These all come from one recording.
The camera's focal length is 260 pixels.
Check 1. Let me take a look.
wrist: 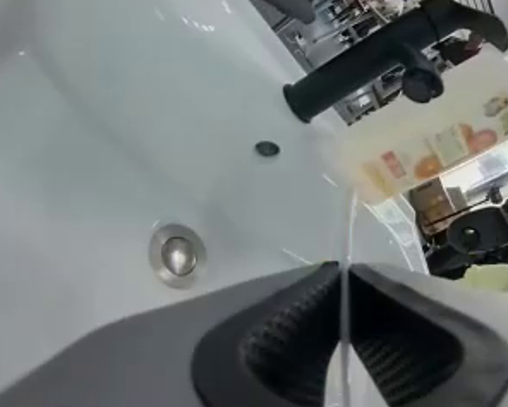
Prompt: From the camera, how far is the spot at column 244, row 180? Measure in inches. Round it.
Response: 10 in.

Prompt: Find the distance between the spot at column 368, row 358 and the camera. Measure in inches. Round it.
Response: 4 in.

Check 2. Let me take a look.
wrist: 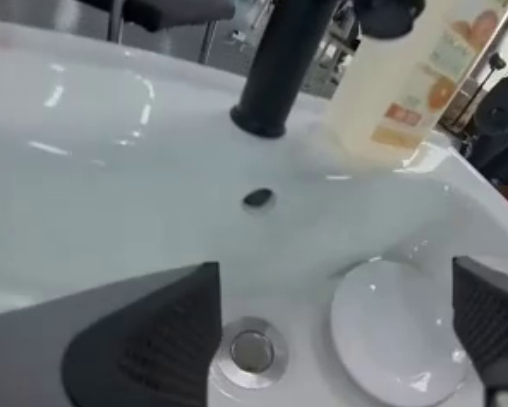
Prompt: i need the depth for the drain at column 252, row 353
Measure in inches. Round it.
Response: 9 in.

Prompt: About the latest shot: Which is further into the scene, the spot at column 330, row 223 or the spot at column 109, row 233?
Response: The spot at column 330, row 223.

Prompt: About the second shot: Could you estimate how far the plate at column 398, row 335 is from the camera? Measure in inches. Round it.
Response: 9 in.

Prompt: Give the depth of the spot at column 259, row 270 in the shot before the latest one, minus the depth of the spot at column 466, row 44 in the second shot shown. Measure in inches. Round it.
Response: 7 in.

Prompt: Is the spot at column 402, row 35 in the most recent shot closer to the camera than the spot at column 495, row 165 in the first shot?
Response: Yes.

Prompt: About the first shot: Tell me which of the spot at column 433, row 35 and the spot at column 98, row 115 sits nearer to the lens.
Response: The spot at column 433, row 35.

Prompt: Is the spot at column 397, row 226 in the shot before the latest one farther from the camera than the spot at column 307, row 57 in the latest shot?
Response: Yes.

